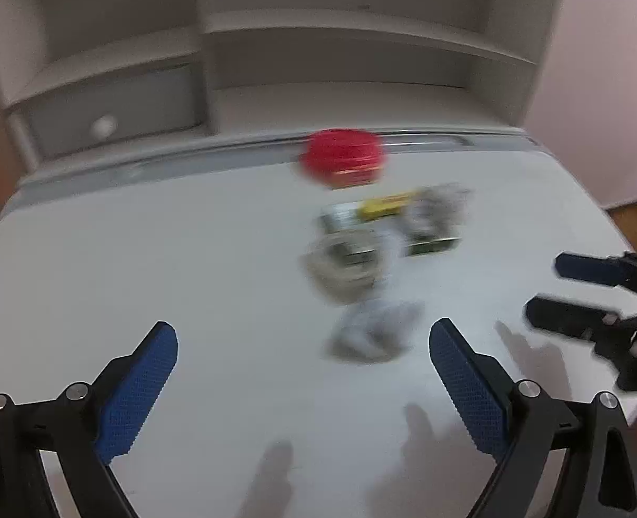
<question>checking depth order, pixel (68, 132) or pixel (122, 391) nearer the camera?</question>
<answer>pixel (122, 391)</answer>
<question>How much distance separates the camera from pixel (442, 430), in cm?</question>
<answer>18</answer>
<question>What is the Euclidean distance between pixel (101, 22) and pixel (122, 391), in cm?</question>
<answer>48</answer>
